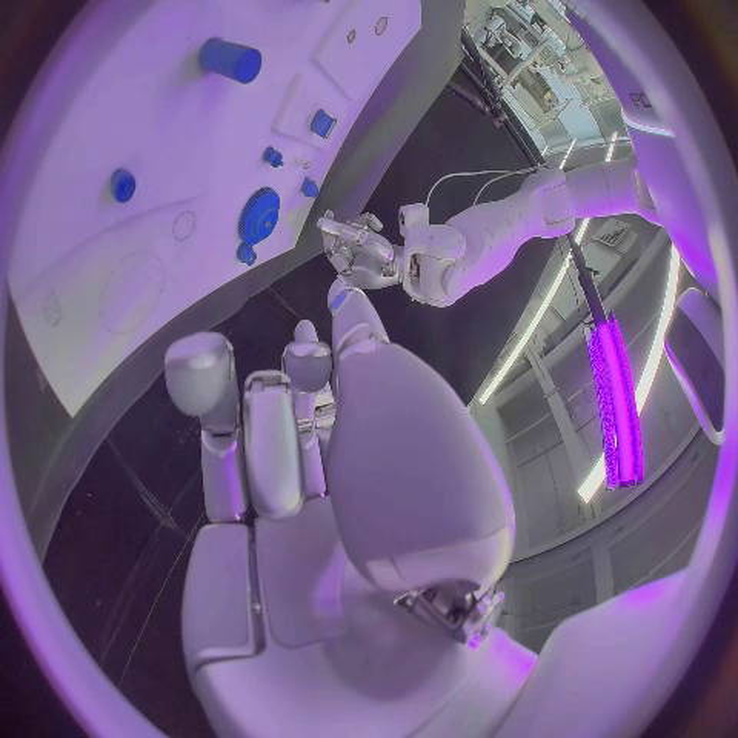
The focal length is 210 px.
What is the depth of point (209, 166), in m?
0.104
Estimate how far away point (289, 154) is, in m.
0.185
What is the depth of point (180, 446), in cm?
50.1
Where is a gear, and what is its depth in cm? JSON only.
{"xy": [257, 212], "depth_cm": 18.9}
